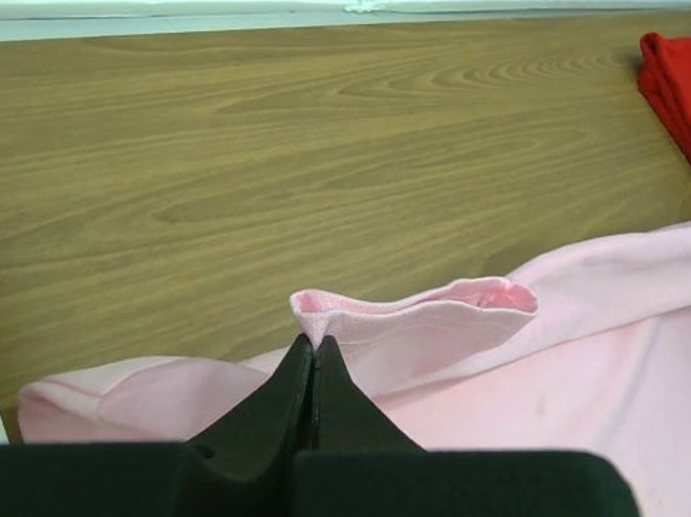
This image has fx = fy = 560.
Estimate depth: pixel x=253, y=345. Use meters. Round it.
About 0.32 m
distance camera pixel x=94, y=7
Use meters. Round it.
About 0.38 m
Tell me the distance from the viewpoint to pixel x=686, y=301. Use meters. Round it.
About 0.42 m
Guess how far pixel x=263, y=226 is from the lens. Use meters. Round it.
About 0.35 m
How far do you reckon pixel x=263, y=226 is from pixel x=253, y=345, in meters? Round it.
About 0.08 m
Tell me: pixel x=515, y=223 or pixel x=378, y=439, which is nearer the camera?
Pixel x=378, y=439
